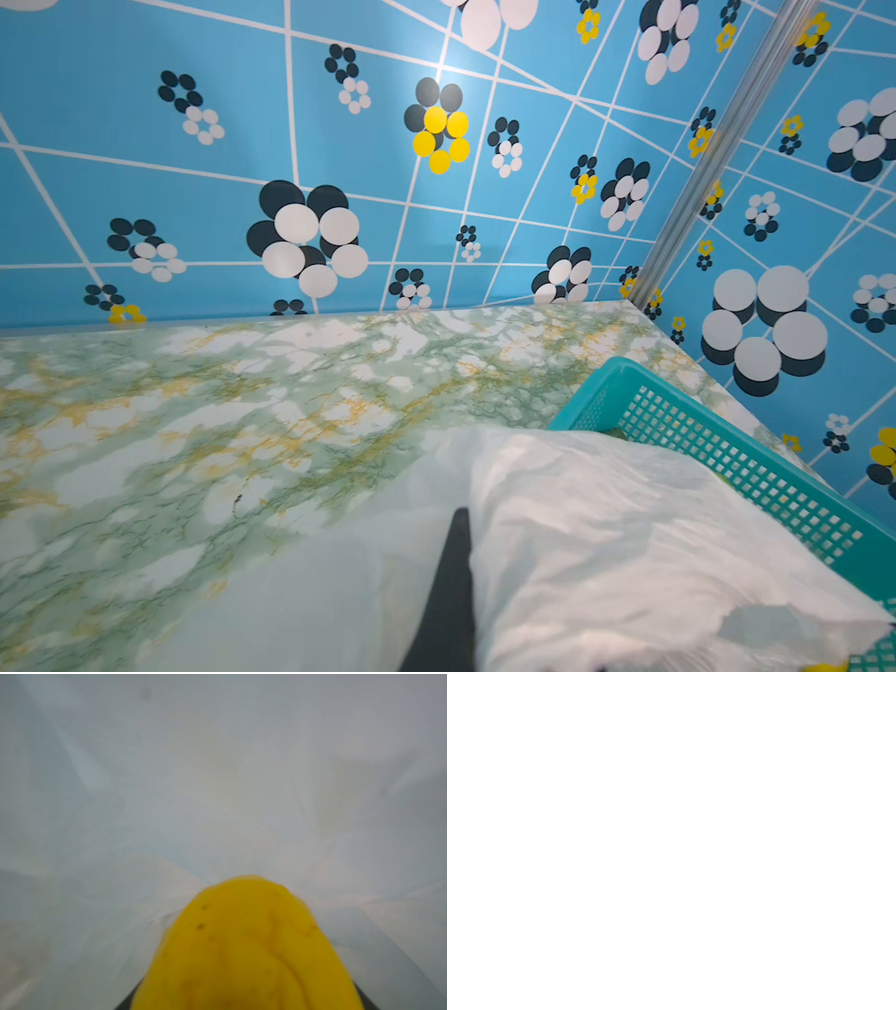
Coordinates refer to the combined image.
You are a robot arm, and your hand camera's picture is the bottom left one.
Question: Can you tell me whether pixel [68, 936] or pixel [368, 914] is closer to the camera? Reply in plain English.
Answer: Checking pixel [68, 936] against pixel [368, 914], the one with less depth is pixel [368, 914].

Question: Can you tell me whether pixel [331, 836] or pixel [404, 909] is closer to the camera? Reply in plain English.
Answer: Checking pixel [331, 836] against pixel [404, 909], the one with less depth is pixel [404, 909].

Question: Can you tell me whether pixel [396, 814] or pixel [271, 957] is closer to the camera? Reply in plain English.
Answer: Checking pixel [396, 814] against pixel [271, 957], the one with less depth is pixel [271, 957].

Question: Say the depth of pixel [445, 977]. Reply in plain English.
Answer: Looking through the camera, pixel [445, 977] is about 14.7 centimetres away.

